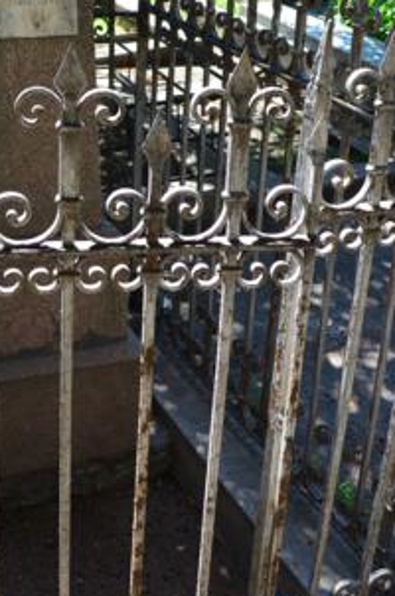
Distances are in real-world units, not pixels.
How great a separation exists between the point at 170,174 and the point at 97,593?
3071 mm

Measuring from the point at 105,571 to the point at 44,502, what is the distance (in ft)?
1.85

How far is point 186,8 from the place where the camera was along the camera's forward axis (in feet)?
16.4

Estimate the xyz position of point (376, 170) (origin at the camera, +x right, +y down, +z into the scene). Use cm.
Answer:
(48, -34, 292)

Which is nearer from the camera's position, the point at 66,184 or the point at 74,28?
the point at 66,184

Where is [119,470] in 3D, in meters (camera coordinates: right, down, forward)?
(-0.35, 0.77, 4.89)

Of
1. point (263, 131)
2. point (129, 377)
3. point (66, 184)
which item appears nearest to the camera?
point (66, 184)

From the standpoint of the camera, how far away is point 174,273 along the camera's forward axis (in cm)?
278

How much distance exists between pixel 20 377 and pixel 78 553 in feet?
2.46

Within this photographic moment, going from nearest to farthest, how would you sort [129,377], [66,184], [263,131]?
[66,184]
[263,131]
[129,377]

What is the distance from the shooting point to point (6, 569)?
4316 millimetres

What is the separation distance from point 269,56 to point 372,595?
2.08 m

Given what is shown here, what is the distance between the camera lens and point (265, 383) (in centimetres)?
474

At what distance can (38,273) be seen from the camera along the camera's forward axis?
8.75 ft

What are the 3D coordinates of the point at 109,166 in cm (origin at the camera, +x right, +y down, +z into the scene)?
(-65, -98, 805)

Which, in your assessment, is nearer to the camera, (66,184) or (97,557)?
(66,184)

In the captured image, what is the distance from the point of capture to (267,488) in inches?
121

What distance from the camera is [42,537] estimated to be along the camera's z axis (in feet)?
14.9

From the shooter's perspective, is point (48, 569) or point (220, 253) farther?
point (48, 569)

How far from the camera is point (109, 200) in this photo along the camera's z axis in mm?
2652

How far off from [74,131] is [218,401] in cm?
81

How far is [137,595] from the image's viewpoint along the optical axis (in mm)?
3007

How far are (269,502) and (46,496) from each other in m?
1.93
